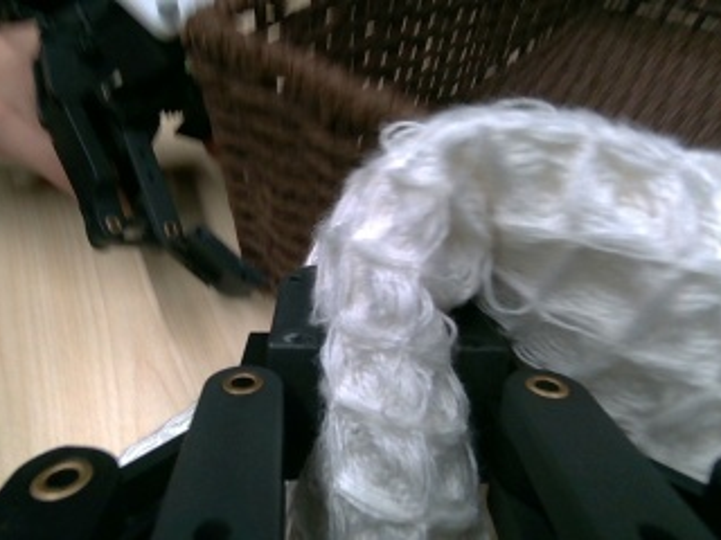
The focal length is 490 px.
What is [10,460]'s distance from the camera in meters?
0.174

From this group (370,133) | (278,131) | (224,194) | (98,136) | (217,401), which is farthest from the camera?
(224,194)

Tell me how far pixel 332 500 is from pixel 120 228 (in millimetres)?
149

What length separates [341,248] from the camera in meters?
0.077

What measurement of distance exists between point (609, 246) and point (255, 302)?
0.171 metres

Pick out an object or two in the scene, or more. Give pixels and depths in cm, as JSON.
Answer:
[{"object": "white woolly cloth", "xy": [562, 280], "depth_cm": 8.1}]

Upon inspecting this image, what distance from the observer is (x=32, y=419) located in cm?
18.4

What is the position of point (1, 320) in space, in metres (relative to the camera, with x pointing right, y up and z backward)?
(-0.167, -0.024, -0.212)

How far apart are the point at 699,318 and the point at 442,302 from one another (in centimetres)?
3.7

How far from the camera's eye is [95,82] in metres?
0.179

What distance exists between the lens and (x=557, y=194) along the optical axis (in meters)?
0.077

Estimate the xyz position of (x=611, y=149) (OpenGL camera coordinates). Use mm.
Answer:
(37, 18, -75)

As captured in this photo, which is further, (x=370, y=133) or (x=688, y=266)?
(x=370, y=133)

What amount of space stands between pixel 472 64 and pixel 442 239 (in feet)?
0.871

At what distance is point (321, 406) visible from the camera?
7.9 centimetres

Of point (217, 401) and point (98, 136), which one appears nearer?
point (217, 401)

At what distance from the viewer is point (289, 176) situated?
0.509 feet

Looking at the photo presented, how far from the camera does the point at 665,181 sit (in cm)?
7.6
